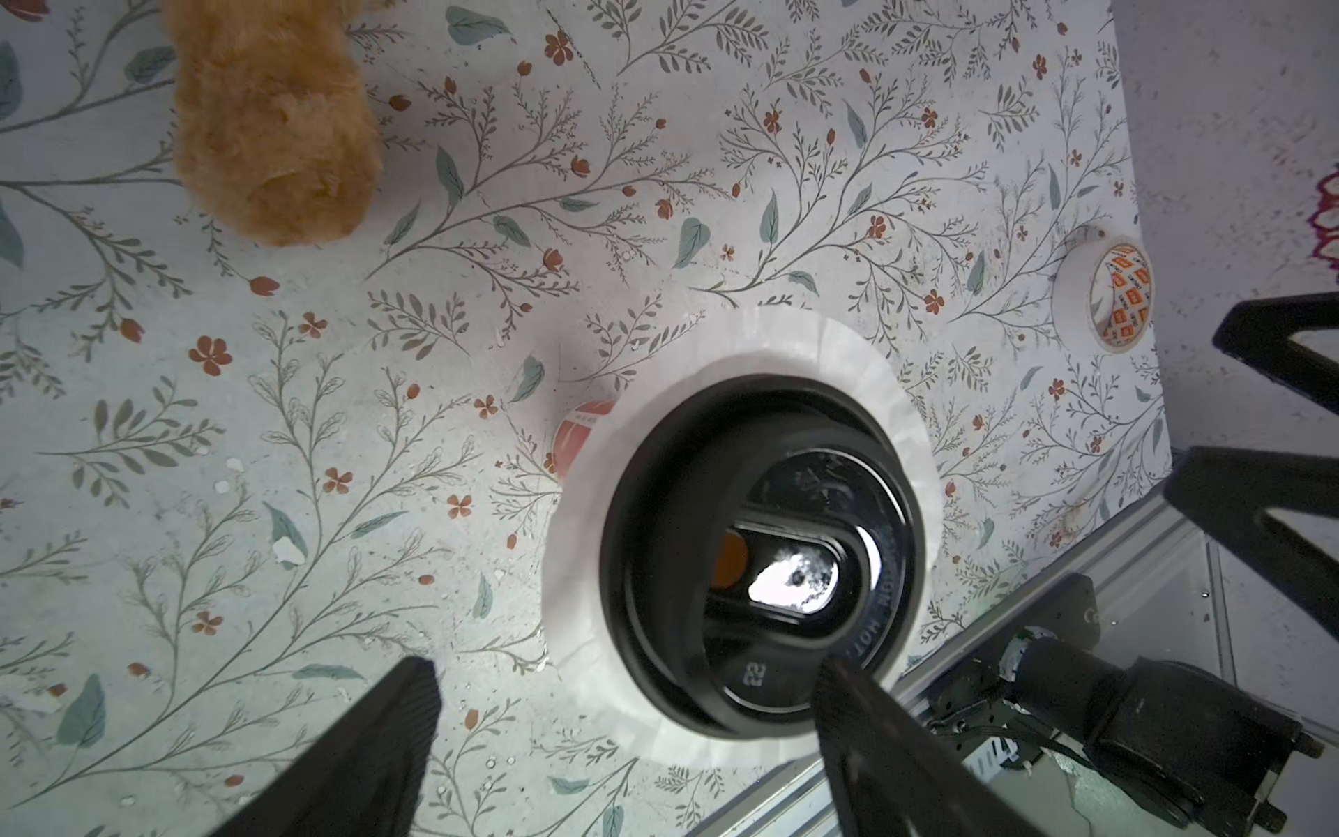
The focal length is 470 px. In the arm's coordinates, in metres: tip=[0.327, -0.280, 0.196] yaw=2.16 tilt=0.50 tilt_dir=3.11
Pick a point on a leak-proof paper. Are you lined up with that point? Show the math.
Leak-proof paper: pixel (579, 579)
Where the gripper would land: (613, 631)
Gap right in the image ≈ -0.007 m
Gap up in the image ≈ 0.012 m
Image right, in the arm's axes = (cos(yaw), sin(yaw)) = (cos(2.16), sin(2.16)) = (-0.556, 0.831)
Image up, in the arm's axes = (-sin(yaw), cos(yaw)) = (-0.831, -0.556)
Move = gap right × image right + gap up × image up = -0.007 × (-0.556, 0.831) + 0.012 × (-0.831, -0.556) = (-0.006, -0.012) m
New position = tip + move = (0.327, -0.280) + (-0.006, -0.012) = (0.321, -0.292) m
Length of the move = √((-0.006)² + (-0.012)²) = 0.013 m
Lined up (within 0.02 m)? 0.013 < 0.02, so yes
